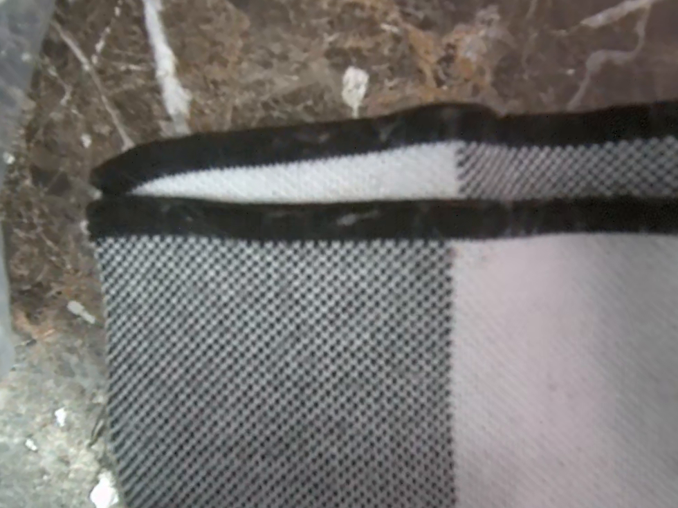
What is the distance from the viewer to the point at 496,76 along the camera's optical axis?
14.0 cm

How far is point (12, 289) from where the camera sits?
116 millimetres

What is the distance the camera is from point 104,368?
11.8cm

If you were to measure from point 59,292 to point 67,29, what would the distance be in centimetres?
6.2

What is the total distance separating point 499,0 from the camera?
141mm

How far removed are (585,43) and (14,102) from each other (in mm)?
157

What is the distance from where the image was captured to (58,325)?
118 millimetres

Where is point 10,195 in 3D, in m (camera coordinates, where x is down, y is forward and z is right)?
(-0.013, 0.118, -0.084)

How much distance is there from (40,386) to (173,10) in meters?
0.098

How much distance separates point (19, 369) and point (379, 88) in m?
0.119

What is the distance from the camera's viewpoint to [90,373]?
11.8 cm

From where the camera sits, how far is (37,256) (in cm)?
11.8

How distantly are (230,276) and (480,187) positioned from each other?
6.1 centimetres

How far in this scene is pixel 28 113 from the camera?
120 mm

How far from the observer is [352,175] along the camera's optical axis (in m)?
0.110

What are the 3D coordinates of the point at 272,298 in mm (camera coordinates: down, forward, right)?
(10, 108, -16)

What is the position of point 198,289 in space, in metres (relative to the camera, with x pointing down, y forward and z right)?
(0.008, 0.108, -0.033)

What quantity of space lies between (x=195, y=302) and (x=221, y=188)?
0.026 m
